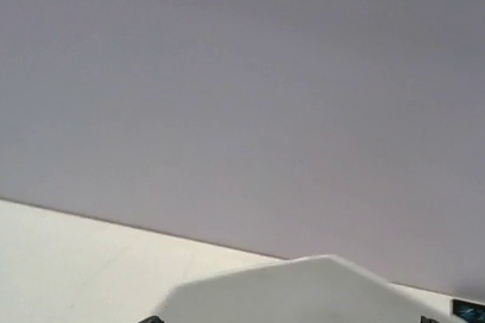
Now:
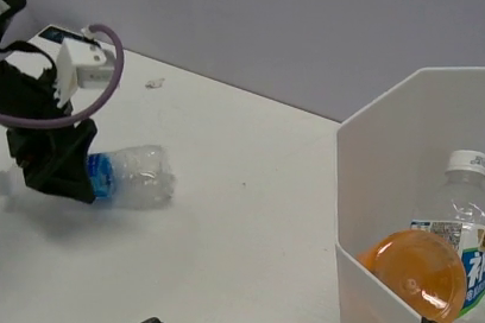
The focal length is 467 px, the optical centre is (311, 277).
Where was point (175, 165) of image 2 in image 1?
out of view
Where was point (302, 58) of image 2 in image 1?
[78, 170]
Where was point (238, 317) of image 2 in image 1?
out of view
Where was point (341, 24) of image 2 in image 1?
[112, 137]
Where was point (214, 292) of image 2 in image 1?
out of view
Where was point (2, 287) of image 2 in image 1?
out of view
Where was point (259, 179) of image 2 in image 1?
out of view
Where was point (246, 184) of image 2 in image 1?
out of view
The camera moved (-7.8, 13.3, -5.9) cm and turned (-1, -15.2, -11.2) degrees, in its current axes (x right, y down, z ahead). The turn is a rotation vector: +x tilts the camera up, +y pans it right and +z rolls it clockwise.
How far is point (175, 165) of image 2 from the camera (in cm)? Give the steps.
In image 1: out of view, so can't triangulate
Depth by eye ≈ 65.4 cm
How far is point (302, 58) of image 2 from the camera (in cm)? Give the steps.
In image 1: (78, 170)
Lens distortion: small
Without the rotation = (78, 170) rotated by (1, 15.2, 11.2) degrees = (239, 142)
Shift in y = 142 − 58 = 84 px
Pixels from centre = 142 − 277 = -135 px
Depth = (focal length × move down − pixels from centre × move ahead) ÷ shift = (467 × 13.3 − (-135) × (-5.9)) ÷ 84 = (6211.1 − 796.5) ÷ 84 = 5414.6 ÷ 84 = 64.5 cm
